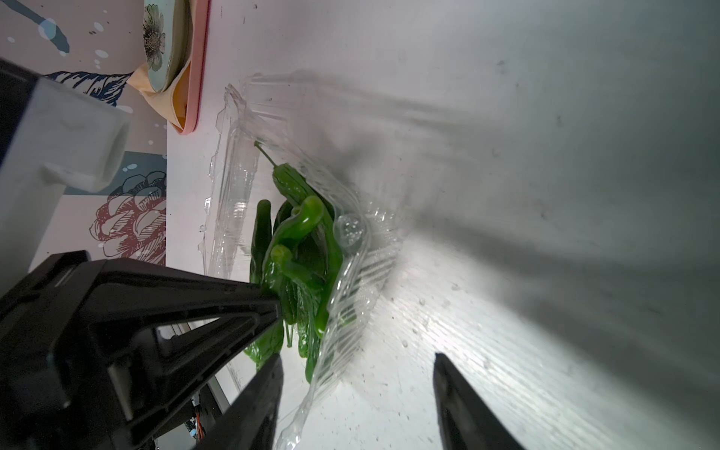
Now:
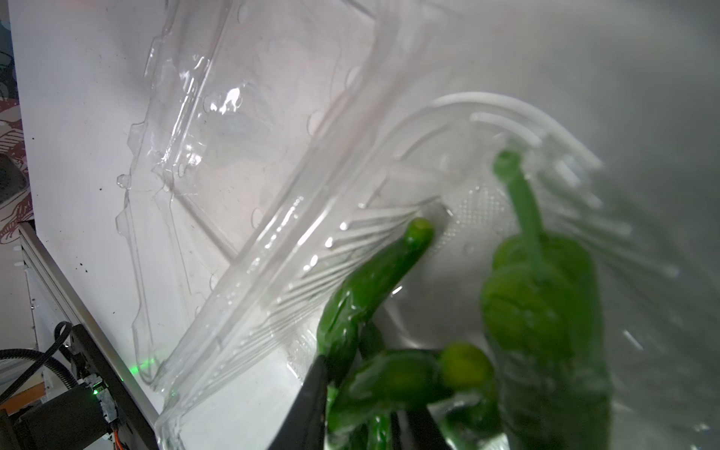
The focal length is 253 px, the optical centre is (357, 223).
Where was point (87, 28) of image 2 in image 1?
[198, 147]
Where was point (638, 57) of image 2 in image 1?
[363, 96]
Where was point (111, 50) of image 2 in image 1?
[207, 154]
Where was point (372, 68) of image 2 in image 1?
[295, 127]
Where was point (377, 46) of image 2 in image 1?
[295, 118]
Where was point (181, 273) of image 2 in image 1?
[234, 267]
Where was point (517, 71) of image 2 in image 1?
[334, 112]
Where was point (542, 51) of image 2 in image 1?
[339, 103]
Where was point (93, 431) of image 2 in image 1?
[185, 412]
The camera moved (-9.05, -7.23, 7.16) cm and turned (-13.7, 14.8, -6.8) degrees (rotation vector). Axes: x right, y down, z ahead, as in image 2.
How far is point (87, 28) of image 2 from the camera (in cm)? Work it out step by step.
Match in image 1: (198, 147)
Lens distortion: small, but non-square pixels can throw off triangulation
Estimated depth ≈ 17.6 cm
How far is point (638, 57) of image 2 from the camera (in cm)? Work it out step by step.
Match in image 1: (363, 96)
Lens distortion: small, but non-square pixels can throw off triangulation
Estimated depth ≈ 6.0 cm
